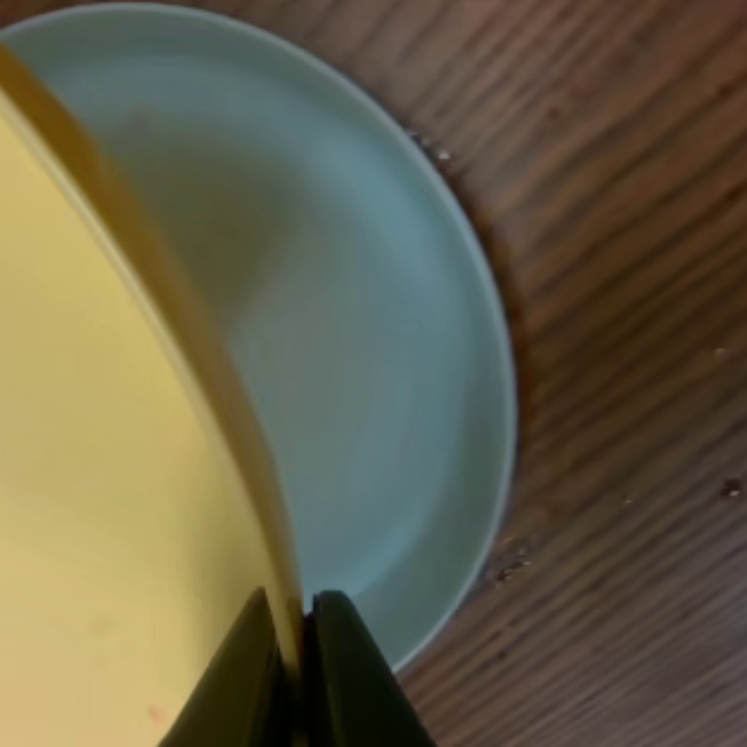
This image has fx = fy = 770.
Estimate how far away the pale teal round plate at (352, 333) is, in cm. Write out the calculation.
Actual span ≈ 15.2 cm
Edges: (167, 5), (477, 576)
Span in the image = √((477 - 167)² + (576 - 5)²) = 650 px
Distance from the camera = focal length · actual span / span in the image = 770 · 15.2 / 650 = 18.0 cm
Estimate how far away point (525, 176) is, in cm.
18.0
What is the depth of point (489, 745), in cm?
20.8
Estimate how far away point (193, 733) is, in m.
0.060
